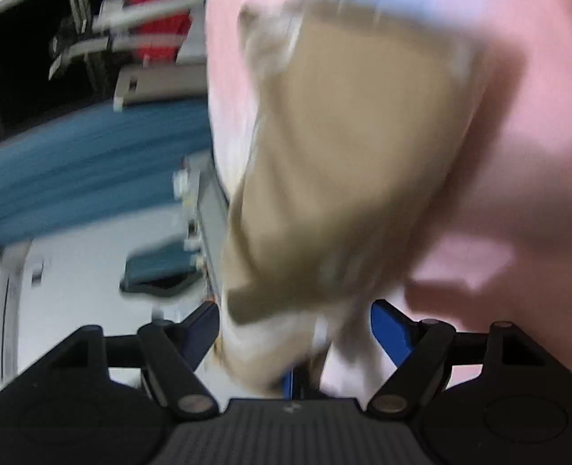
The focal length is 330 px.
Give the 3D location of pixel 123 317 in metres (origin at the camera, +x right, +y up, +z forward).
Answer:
(-0.950, -0.494, 1.740)

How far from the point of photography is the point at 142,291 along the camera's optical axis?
177.6cm

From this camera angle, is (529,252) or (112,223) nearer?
(529,252)

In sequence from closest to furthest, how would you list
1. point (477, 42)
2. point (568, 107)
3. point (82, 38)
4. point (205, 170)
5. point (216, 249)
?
point (568, 107)
point (477, 42)
point (82, 38)
point (216, 249)
point (205, 170)

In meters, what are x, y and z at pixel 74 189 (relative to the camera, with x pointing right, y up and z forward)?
(-1.437, 0.293, 1.924)

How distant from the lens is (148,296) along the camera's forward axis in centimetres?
180.1

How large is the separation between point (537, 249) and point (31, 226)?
2.687m

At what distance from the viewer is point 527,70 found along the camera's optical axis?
2.52 inches

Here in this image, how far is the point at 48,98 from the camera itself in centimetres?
159.4

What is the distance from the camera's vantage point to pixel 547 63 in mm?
57

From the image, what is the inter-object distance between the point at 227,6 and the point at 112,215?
218.3 centimetres

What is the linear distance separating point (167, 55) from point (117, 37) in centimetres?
28.1

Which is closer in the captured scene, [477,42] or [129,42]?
[477,42]

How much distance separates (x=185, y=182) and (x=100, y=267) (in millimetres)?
807

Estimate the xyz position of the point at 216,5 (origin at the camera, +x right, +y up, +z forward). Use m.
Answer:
(-0.105, 0.337, 0.405)

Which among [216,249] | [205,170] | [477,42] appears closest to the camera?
[477,42]

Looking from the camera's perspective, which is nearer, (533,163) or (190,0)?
(533,163)

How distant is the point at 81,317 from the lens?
1.700 meters

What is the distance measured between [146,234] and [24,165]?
100.0cm

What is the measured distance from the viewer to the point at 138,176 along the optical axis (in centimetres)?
206.1

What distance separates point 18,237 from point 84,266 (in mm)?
694

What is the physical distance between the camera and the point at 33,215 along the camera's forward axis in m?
1.889

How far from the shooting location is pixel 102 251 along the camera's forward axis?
2024 millimetres
